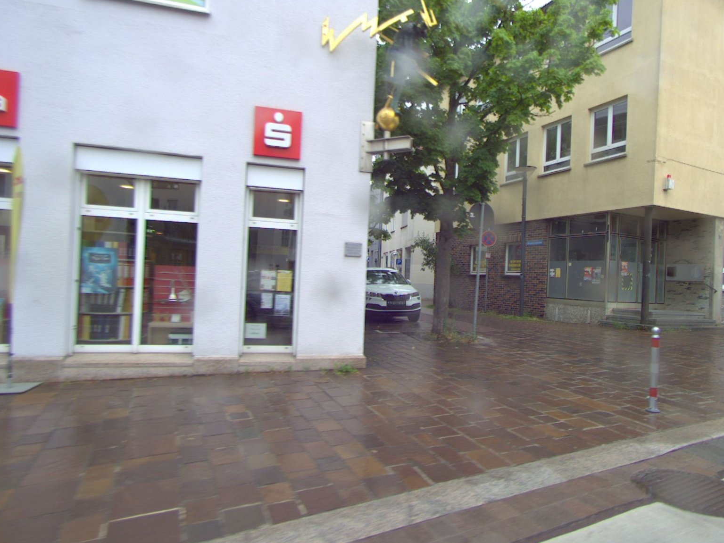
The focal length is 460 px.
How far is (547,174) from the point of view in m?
15.9

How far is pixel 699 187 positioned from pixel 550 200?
430 centimetres

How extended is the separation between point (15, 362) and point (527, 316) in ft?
43.9

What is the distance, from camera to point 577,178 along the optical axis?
1481 cm

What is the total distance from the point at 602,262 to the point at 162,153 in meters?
12.9

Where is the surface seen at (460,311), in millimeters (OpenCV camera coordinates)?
(3806, 1467, 17698)

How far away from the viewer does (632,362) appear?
5088mm

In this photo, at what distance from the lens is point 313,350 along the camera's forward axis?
674cm

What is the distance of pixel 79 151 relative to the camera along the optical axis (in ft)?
20.3

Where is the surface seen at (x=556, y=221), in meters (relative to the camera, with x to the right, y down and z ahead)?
(7.03, -1.75, 16.48)

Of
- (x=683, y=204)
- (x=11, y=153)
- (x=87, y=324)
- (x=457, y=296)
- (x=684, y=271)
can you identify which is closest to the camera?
(x=11, y=153)

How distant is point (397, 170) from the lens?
10726 mm

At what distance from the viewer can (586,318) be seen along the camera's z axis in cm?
1453

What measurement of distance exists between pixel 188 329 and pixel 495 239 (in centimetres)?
1382

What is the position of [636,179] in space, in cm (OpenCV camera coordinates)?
(784, -250, 1288)

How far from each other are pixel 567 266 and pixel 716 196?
4.75m

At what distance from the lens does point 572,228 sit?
16.9 meters

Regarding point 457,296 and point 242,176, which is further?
point 457,296

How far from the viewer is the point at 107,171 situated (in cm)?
627

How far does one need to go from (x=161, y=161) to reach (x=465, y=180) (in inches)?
234

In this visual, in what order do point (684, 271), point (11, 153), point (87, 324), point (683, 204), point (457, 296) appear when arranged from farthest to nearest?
point (457, 296)
point (684, 271)
point (683, 204)
point (87, 324)
point (11, 153)

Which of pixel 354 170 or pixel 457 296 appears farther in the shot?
pixel 457 296

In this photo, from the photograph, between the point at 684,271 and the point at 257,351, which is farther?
the point at 684,271
